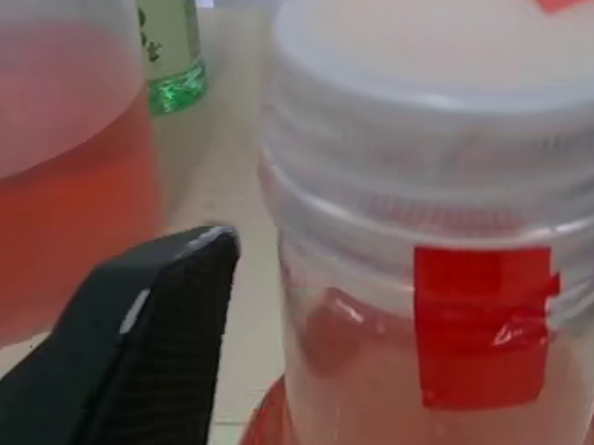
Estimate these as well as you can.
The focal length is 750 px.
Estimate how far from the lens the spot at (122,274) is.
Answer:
8 centimeters
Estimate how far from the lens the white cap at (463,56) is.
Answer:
6 centimeters
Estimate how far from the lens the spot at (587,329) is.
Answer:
8 centimeters
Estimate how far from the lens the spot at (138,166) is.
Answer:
34 centimeters
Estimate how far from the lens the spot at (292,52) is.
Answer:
7 centimeters
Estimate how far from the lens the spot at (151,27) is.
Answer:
43 centimeters
